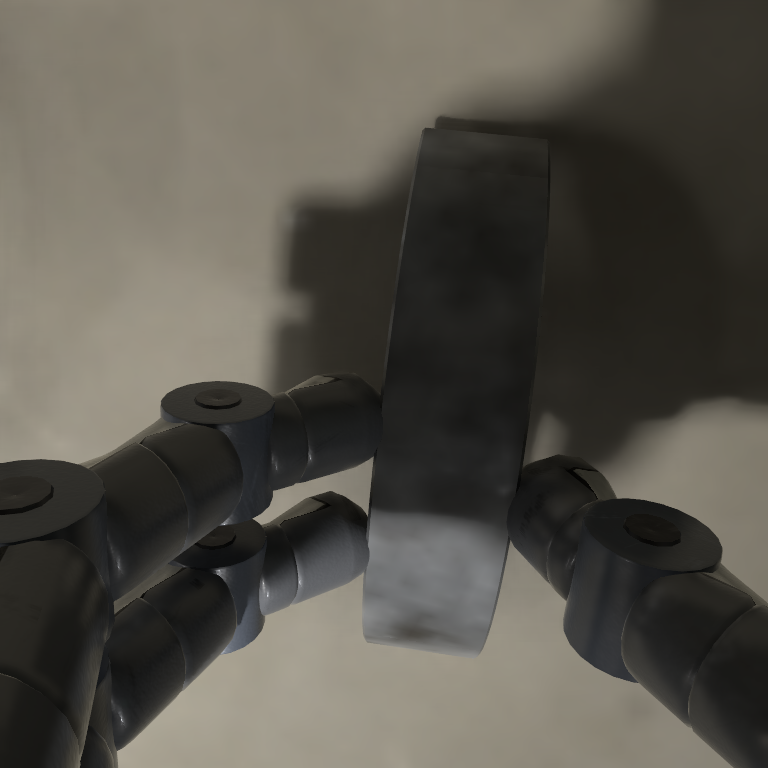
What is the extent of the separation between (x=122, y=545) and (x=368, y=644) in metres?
0.10

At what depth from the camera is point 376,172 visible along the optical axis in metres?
0.15

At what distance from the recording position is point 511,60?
0.14m

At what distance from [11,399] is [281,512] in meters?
0.07

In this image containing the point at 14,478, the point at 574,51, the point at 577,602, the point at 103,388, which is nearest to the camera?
the point at 14,478

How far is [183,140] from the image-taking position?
154 millimetres

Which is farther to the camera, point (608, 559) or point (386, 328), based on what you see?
point (386, 328)

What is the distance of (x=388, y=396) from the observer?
0.12 metres

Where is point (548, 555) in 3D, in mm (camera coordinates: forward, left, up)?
(109, -24, -25)

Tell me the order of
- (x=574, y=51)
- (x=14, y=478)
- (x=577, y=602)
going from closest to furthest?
(x=14, y=478) → (x=577, y=602) → (x=574, y=51)

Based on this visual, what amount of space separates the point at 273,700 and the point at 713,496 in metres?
0.11

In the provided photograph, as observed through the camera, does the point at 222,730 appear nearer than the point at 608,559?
No

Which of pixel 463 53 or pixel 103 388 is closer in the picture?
pixel 463 53

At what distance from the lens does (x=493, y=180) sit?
128 millimetres

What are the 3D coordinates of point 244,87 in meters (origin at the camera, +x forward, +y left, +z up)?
(0.151, 0.029, 0.061)

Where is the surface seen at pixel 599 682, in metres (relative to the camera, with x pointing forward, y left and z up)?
(0.170, -0.050, -0.069)

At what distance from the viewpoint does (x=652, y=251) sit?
0.15 metres

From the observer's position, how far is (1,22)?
152 mm

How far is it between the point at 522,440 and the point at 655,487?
59 millimetres

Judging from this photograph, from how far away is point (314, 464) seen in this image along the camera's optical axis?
0.11 m

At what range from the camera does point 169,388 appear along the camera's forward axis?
0.541 ft

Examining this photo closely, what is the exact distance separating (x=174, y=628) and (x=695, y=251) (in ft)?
0.40

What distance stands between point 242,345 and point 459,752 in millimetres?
110
